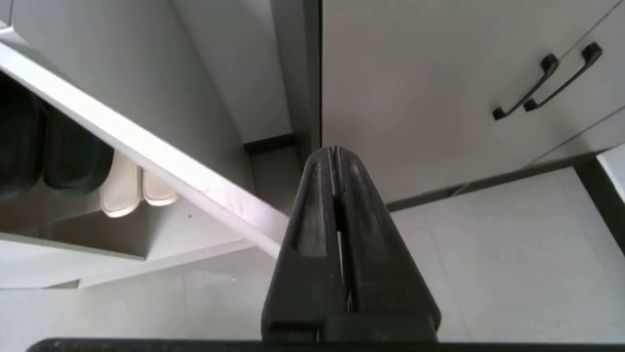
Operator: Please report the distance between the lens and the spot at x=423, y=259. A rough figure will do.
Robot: approx. 97 centimeters
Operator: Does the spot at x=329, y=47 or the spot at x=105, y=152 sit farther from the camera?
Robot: the spot at x=105, y=152
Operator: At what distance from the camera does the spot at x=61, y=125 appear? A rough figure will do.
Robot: approx. 40 centimeters
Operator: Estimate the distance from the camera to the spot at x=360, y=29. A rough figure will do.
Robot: approx. 25 centimeters
